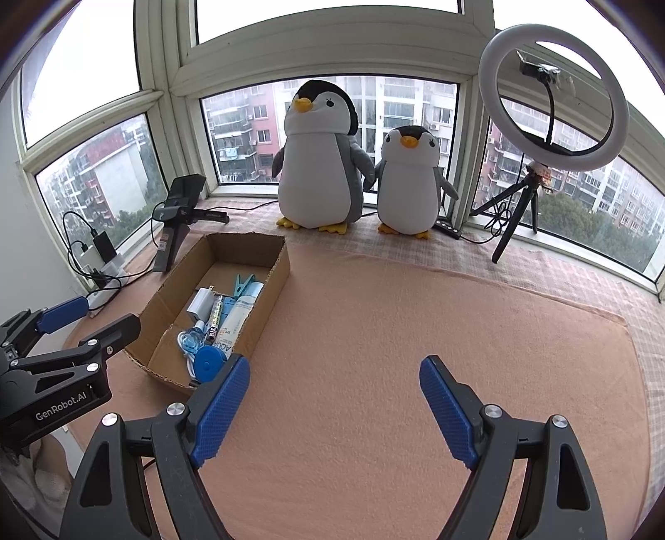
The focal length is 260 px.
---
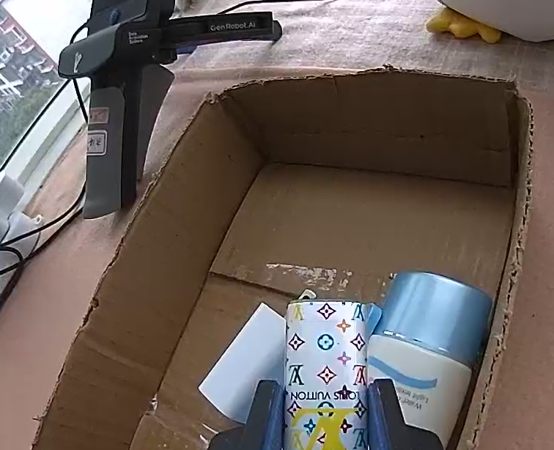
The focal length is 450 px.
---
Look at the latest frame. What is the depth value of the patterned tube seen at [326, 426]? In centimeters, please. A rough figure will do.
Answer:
approximately 10 cm
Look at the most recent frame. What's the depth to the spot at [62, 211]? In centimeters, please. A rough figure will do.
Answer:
approximately 38 cm
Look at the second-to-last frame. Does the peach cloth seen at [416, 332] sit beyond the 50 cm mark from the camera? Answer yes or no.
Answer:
no
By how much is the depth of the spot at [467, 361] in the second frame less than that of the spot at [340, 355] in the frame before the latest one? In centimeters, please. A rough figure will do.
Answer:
17 cm
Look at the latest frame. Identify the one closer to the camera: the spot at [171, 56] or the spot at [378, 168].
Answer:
the spot at [378, 168]
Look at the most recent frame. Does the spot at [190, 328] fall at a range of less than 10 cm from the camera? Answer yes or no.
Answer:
no
